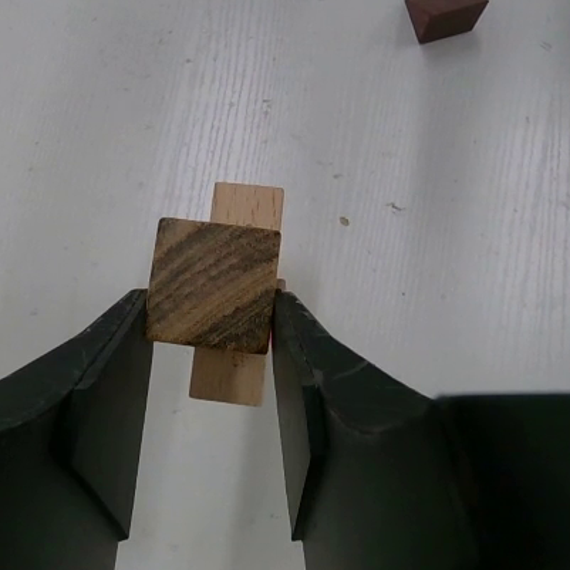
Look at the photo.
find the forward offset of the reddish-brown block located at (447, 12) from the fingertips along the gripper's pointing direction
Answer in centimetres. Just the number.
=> 18.4
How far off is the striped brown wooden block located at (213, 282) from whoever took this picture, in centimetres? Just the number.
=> 13.0
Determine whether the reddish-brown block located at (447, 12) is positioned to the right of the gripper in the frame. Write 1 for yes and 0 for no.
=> 1
